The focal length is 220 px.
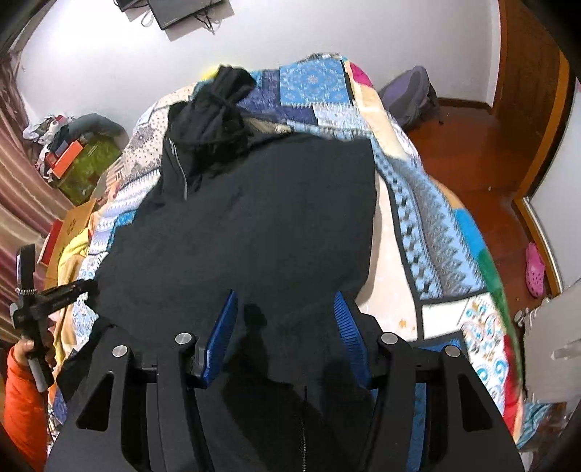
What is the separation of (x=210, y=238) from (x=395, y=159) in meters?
0.27

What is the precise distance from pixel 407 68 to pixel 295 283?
1670 mm

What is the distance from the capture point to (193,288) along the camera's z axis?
196mm

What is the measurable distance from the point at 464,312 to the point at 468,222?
4.76 inches

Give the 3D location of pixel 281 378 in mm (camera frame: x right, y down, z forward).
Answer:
(-2, 92, 128)

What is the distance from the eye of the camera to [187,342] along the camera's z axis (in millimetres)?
72

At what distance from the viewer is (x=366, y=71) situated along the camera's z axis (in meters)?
1.07

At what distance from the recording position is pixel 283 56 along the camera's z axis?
100.6 cm

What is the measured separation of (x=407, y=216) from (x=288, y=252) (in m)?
0.13

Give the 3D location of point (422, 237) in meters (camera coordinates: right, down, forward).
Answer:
(0.137, -0.003, 0.190)

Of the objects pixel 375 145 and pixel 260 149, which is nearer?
pixel 260 149

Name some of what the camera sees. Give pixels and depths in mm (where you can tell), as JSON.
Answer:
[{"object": "hoodie", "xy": [254, 225], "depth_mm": 212}, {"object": "pink clog", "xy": [535, 271]}]

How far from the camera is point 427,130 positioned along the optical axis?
3.466 ft

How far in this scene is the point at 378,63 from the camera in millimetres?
1007

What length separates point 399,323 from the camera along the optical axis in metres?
0.14

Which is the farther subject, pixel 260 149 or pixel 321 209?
pixel 260 149

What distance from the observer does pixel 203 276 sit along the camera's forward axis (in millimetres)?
200

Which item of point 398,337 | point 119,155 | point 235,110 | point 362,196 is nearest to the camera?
point 398,337
